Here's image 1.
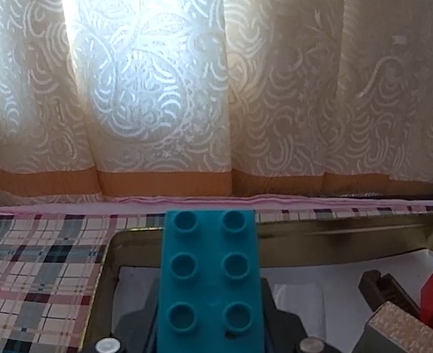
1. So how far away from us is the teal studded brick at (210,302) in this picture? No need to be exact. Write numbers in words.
Eight centimetres.
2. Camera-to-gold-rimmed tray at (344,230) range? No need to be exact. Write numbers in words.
Twenty-two centimetres.
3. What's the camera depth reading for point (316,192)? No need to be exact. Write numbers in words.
Thirty-five centimetres.
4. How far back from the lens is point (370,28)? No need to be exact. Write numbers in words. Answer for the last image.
Twenty-six centimetres.
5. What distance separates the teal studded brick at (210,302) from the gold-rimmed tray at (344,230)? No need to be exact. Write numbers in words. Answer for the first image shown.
Seventeen centimetres.
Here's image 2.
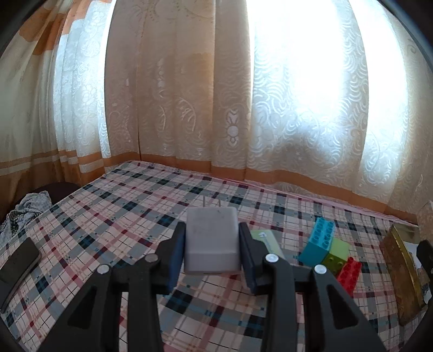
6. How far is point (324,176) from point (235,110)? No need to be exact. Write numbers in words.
Twenty-four centimetres.
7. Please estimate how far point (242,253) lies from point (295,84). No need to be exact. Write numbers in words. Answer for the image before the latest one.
Twenty-four centimetres.
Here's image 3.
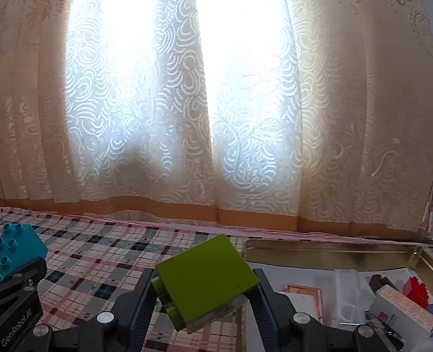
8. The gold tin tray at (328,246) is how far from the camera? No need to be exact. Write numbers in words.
Twenty-five centimetres.
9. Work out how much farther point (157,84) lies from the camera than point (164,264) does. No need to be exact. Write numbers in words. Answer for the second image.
Twenty-seven centimetres.
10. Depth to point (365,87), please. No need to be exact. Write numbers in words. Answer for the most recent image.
Twenty-nine centimetres.
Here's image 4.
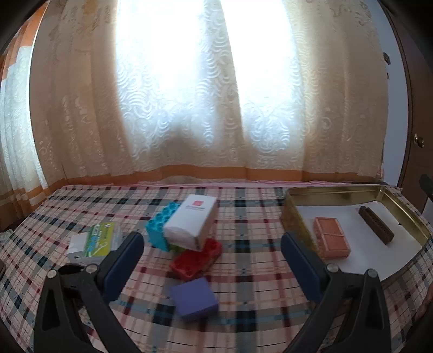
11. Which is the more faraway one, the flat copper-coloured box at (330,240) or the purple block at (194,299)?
The flat copper-coloured box.
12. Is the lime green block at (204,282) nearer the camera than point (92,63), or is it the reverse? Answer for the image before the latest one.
The lime green block at (204,282).
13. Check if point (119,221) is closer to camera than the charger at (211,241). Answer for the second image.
No.
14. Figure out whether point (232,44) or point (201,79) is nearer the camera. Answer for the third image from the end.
Point (232,44).
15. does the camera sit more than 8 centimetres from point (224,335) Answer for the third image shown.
Yes.
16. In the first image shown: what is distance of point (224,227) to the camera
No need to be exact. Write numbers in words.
Ten centimetres.
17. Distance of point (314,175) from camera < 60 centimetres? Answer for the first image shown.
Yes.
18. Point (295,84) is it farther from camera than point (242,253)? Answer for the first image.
Yes.
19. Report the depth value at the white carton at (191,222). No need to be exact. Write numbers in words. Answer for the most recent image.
Eighteen centimetres.
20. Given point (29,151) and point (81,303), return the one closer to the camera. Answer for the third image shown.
Point (81,303).
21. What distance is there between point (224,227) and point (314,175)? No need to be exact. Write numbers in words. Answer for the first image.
Twenty-seven centimetres.
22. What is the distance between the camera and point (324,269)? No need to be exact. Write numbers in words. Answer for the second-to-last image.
Twenty-six centimetres.
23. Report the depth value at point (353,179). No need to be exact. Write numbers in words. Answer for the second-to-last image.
Thirty-four centimetres.
